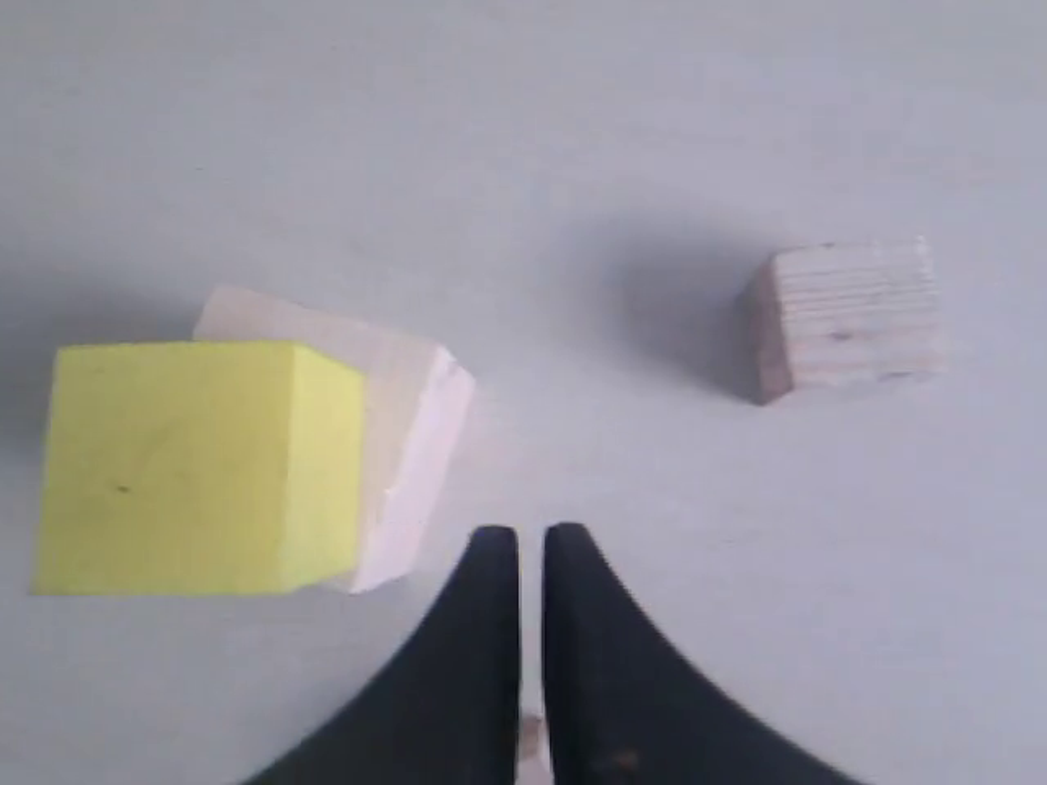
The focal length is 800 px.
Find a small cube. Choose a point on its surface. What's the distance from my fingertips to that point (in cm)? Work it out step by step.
Where the fingertips would meet: pixel (531, 586), depth ~ 12.0 cm
Small cube: pixel (844, 314), depth ~ 27.3 cm
Ahead = object depth - fingertip depth = 27.3 - 12.0 = 15.3 cm
Right of the fingertips ~ 10.8 cm
Down from the fingertips ~ -4.9 cm
Distance = sqrt(ahead**2 + right**2 + down**2) = sqrt(15.3**2 + 10.8**2 + (-4.9)**2) = 19.4 cm
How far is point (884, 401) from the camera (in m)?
0.314
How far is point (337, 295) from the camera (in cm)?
34.2
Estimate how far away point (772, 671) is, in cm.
30.1
